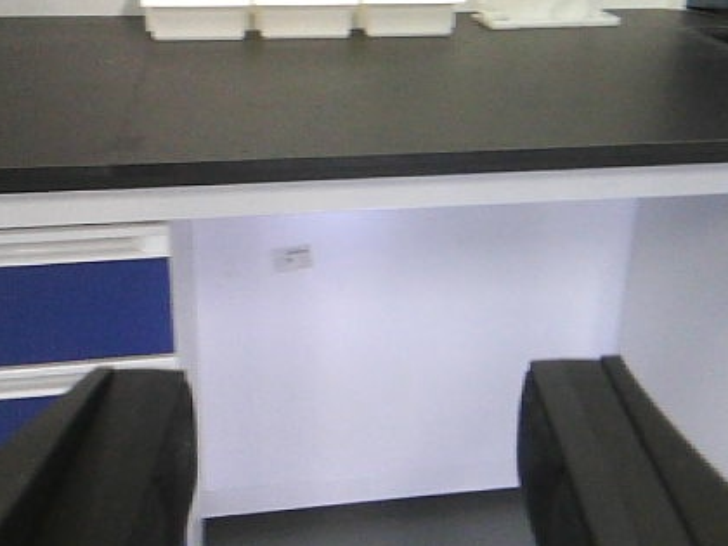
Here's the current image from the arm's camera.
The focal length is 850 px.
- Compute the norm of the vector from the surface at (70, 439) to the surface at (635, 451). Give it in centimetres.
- Close to 6.4 cm.
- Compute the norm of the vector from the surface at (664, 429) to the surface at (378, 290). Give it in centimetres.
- Close to 118.0 cm.
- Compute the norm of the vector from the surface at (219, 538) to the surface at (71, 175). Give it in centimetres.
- Close to 83.6 cm.
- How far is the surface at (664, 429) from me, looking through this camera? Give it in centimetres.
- Somewhere near 10.4 cm.
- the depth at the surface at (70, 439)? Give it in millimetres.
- Maybe 101 mm.
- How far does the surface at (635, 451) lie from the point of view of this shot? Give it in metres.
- Its depth is about 0.099 m.
